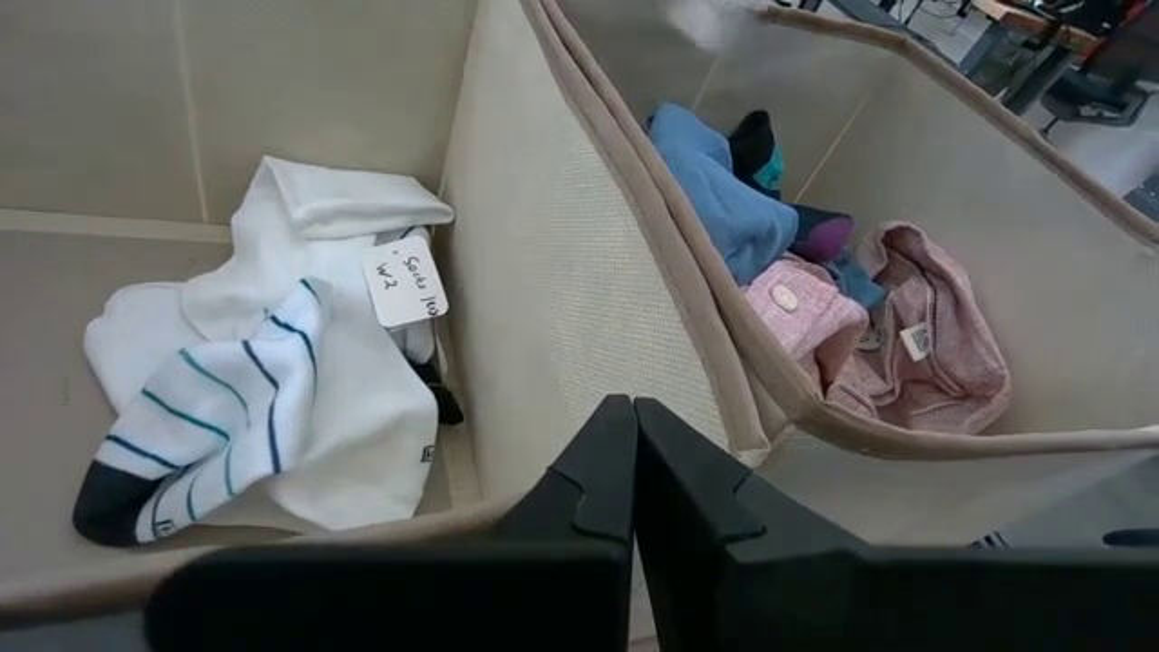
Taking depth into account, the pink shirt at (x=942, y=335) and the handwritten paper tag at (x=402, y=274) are 32.6 centimetres apart.
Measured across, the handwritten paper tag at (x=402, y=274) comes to 3.8 centimetres.
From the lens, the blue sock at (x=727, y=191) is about 31.6 centimetres away.
